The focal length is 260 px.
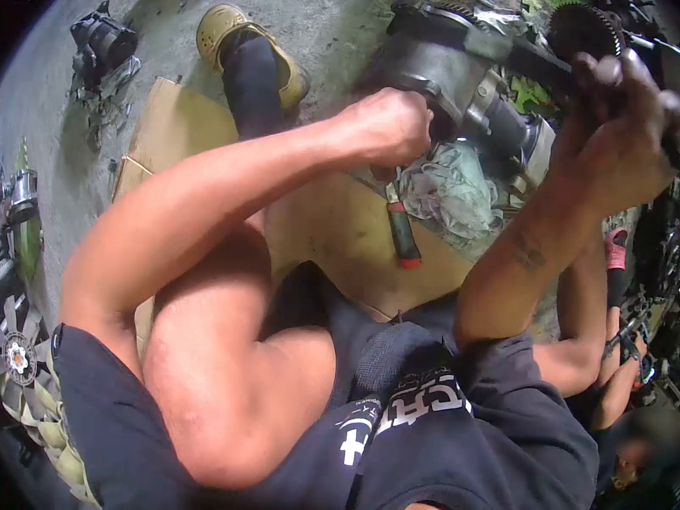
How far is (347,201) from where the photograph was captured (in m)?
0.462

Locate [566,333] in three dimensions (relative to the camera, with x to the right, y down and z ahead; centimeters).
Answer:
(42.9, 14.7, 34.0)

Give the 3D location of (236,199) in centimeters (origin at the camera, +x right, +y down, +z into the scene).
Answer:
(-6.3, -3.3, 14.7)

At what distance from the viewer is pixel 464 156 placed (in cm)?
38.3

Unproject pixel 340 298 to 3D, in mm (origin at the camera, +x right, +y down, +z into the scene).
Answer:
(1, 75, 448)

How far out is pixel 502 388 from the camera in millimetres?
194

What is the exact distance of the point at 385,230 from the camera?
1.549ft

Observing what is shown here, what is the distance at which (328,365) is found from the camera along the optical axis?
294 mm

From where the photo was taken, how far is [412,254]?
1.555 ft

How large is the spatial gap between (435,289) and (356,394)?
0.286 metres

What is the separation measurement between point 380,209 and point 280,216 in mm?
181

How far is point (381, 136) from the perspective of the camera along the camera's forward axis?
186 millimetres

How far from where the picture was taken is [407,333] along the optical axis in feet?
1.312

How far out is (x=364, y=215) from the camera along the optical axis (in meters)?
0.467

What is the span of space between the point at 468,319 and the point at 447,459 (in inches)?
6.13
